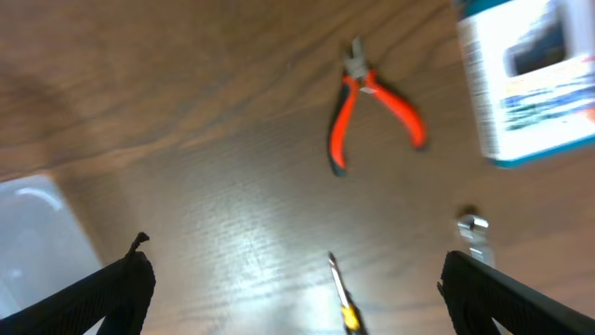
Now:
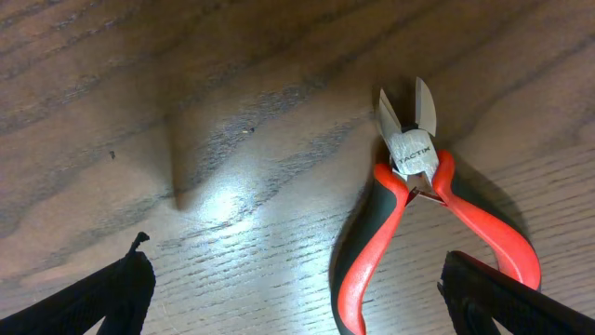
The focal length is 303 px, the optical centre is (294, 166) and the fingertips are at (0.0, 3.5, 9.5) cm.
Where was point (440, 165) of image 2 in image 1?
[370, 71]
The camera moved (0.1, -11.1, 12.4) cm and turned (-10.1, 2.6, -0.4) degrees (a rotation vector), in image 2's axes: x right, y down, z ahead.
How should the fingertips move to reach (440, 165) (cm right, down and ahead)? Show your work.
Same point in image 1: (370, 71)
Lens distortion: small
Without the rotation = (370, 71) rotated by (10.1, -2.6, 0.4) degrees = (362, 10)
Parallax in y = 10 - 165 = -155 px
Pixels from centre = 10 - 166 = -156 px
Depth = (focal length * move down - pixels from centre * move ahead) / parallax = (303 * (-11.1) - (-156) * 12.4) / (-155) = (-3363.3 - (-1934.4)) / (-155) = -1428.9 / (-155) = 9.2 cm
Right of the camera = (x - centre x) * depth / focal length = (440 - 294) * 9.2 / 303 = 4.4 cm
Down from the camera = (y - centre y) * depth / focal length = (165 - 166) * 9.2 / 303 = 0.0 cm
Offset = (right, down, depth) - fingertips = (4.4, 0.0, 9.2) - (0.0, 3.5, 9.5) = (4.4, -3.5, -0.3) cm
Between the fingers? no
